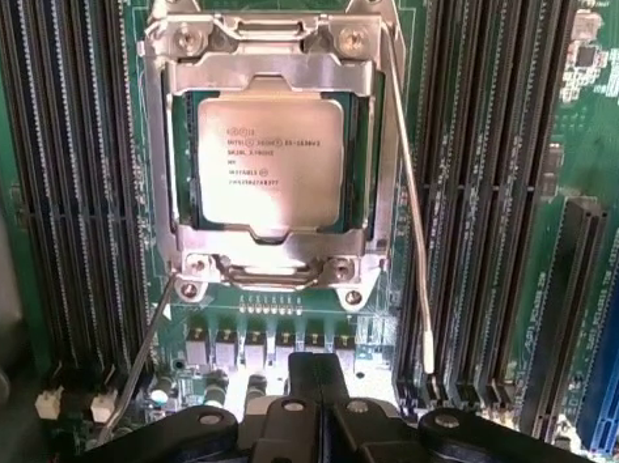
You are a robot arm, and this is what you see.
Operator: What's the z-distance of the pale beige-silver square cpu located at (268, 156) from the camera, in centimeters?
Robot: 15 cm or so.
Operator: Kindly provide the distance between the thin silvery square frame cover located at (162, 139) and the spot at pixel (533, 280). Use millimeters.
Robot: My estimate is 126 mm.
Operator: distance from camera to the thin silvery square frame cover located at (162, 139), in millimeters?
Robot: The depth is 152 mm.
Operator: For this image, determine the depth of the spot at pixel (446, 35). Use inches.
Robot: Estimated at 6 in.
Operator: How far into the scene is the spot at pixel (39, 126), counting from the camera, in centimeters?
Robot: It's about 15 cm away.
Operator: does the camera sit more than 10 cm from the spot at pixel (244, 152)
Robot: Yes.
